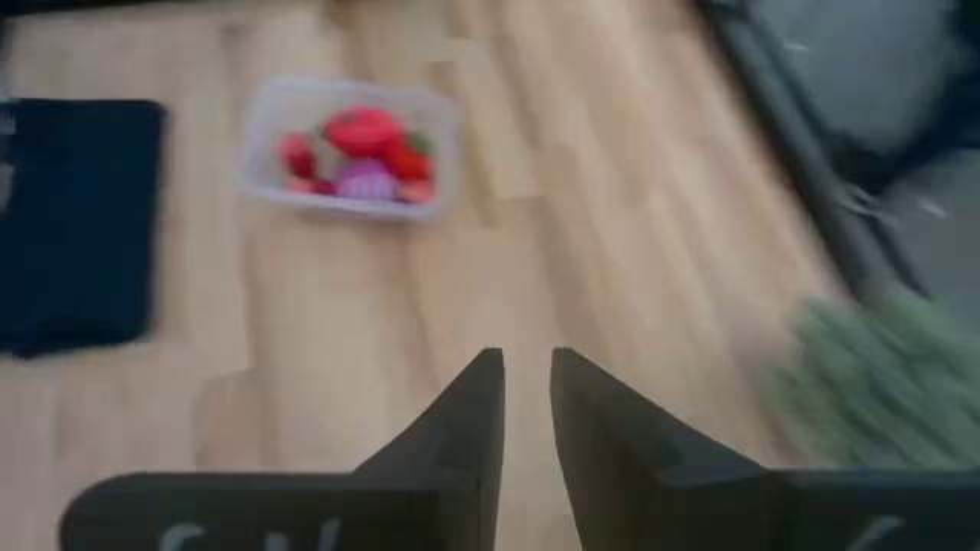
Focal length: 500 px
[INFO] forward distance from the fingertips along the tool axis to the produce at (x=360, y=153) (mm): 340
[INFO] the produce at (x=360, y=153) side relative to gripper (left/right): left
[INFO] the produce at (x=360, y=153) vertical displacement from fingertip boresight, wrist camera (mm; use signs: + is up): +7
